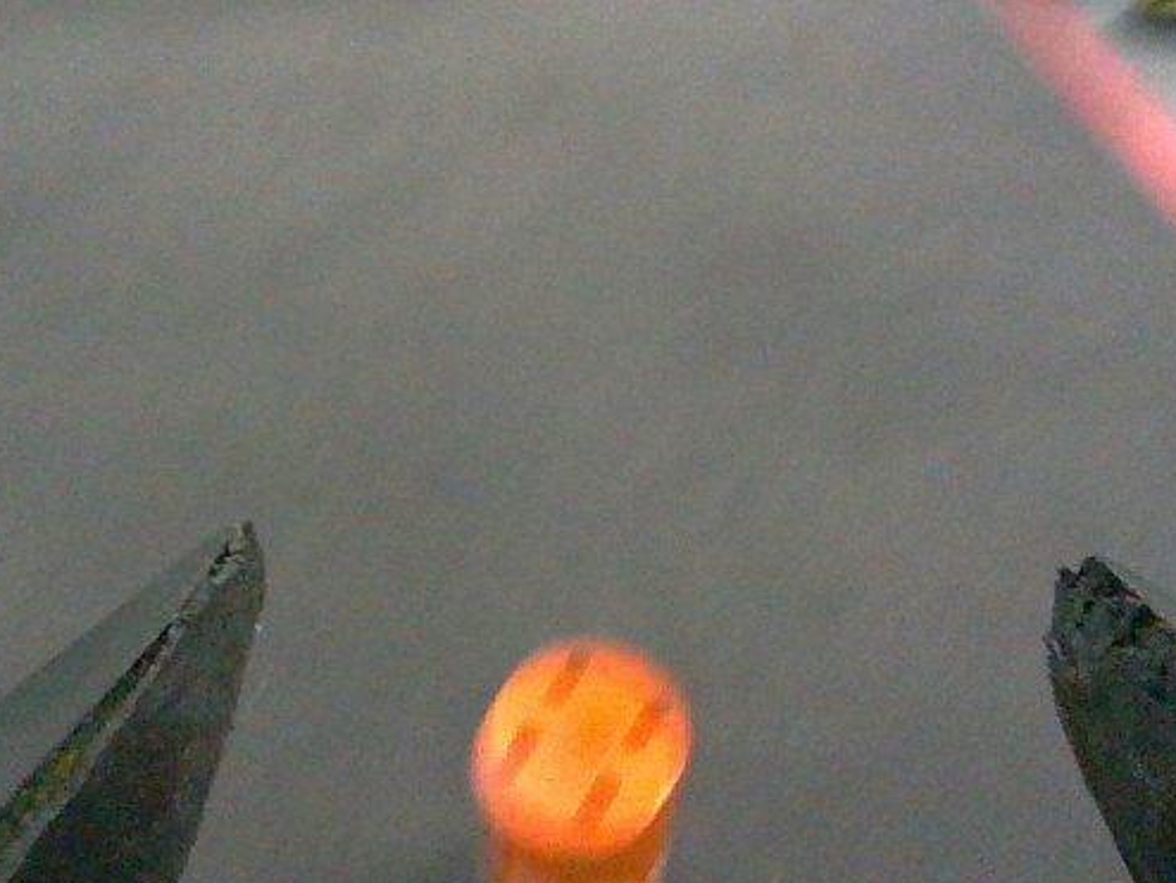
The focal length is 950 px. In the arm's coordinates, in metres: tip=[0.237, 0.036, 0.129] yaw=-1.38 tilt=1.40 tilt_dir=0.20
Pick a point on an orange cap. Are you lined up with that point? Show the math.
Orange cap: pixel (579, 758)
Going straight down, the gripper lands: below the picture
Error right in the picture: about 0.003 m
Error up in the picture: about 0.036 m
Picture right, in the arm's axes = (cos(yaw), sin(yaw)) = (cos(-1.38), sin(-1.38)) = (0.190, -0.982)
Picture up, in the arm's axes = (-sin(yaw), cos(yaw)) = (0.982, 0.190)
Move = error right * picture right + error up * picture up = 0.003 * (0.190, -0.982) + 0.036 * (0.982, 0.190) = (0.036, 0.004) m
New position = tip + move = (0.237, 0.036) + (0.036, 0.004) = (0.273, 0.040) m
Distance to move = sqrt(0.036^2 + 0.004^2) = 0.036 m
Lined up (within 0.02 m)? 0.036 >= 0.02, so no
